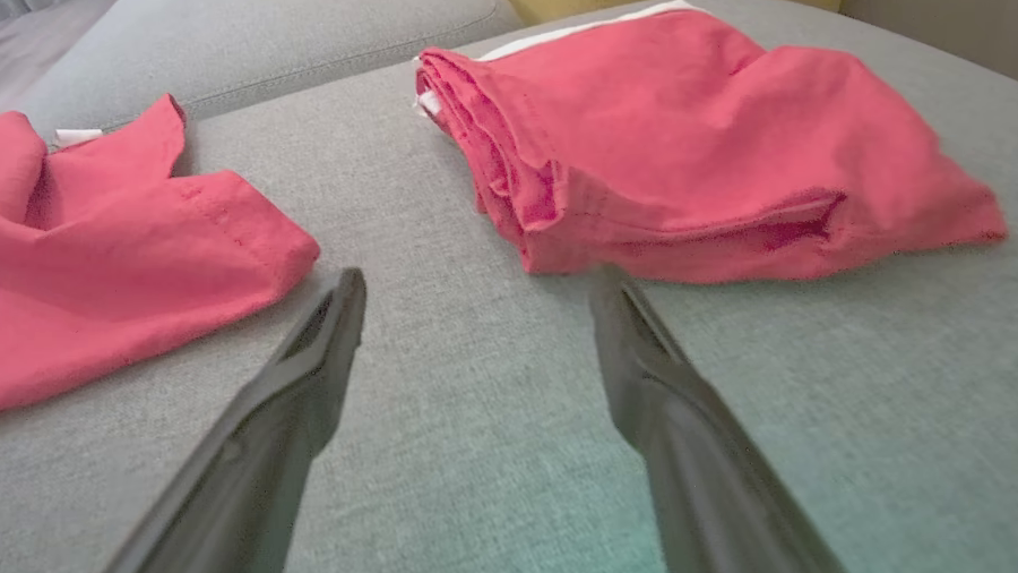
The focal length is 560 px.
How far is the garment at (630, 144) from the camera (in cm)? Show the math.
Actual size ~ 15.2 cm
Edge pixels: (464, 152), (933, 131)
Apparent size = sqrt((933 - 464)**2 + (152 - 131)**2) = 469 px
Depth = focal length * actual size / apparent size = 560 * 15.2 / 469 = 18.1 cm
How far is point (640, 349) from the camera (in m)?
0.084
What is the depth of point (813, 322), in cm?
16.1
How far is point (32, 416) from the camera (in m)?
0.173
